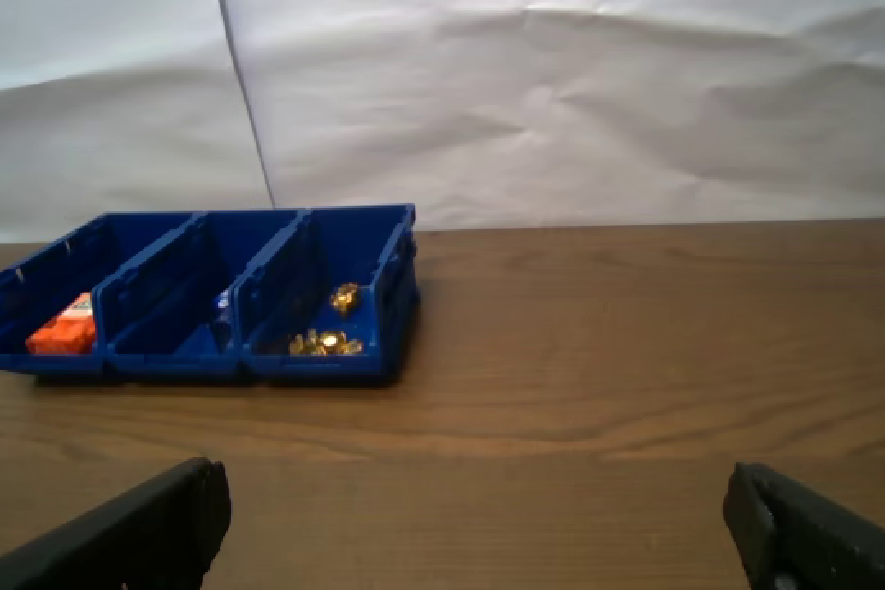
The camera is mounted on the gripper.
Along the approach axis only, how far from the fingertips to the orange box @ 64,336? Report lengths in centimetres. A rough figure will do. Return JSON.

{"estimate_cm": 25}

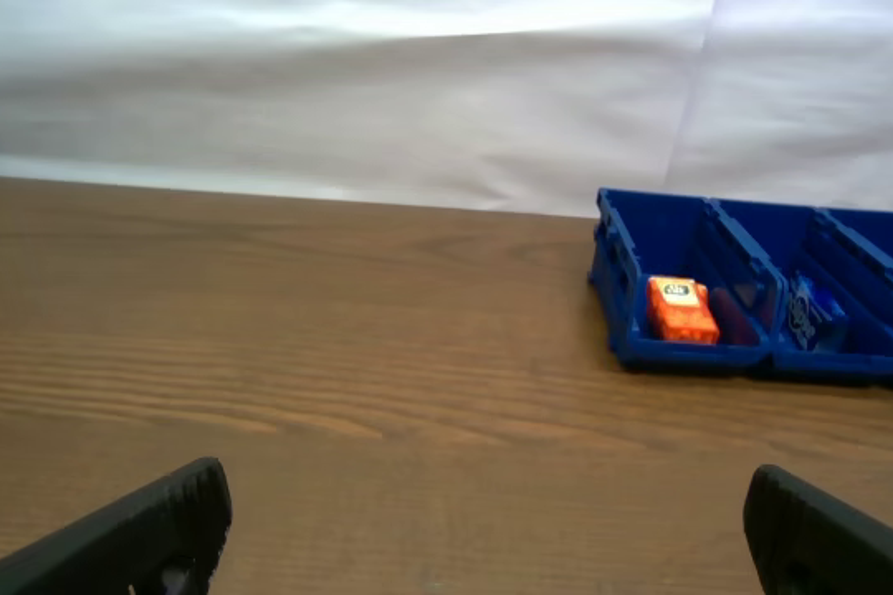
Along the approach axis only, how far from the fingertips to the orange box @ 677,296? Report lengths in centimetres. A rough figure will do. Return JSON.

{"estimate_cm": 29}

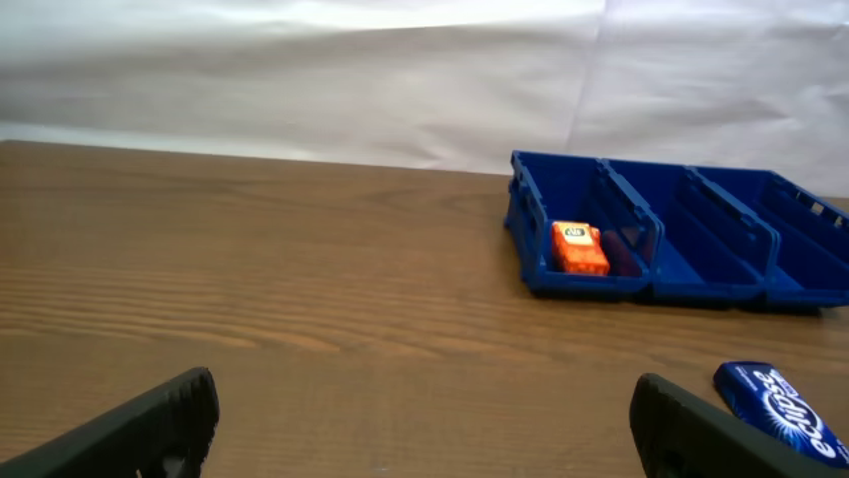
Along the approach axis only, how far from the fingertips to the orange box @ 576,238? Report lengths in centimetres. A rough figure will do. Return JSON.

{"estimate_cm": 29}

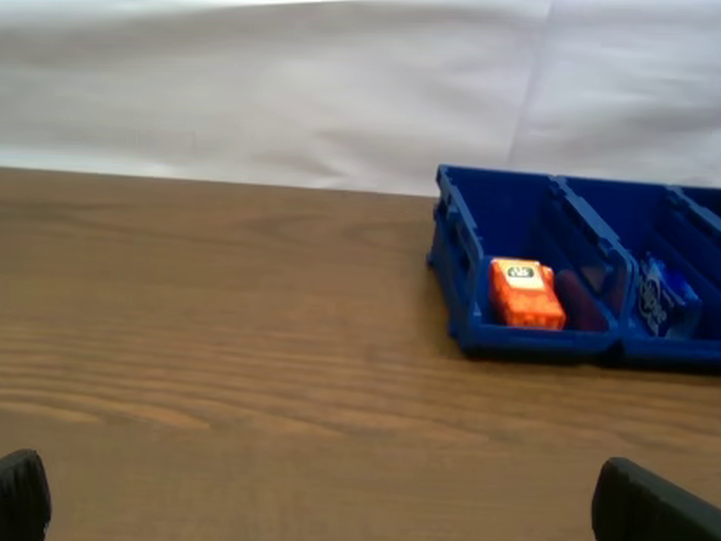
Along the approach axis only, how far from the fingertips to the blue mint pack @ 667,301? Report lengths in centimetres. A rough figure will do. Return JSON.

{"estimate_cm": 29}

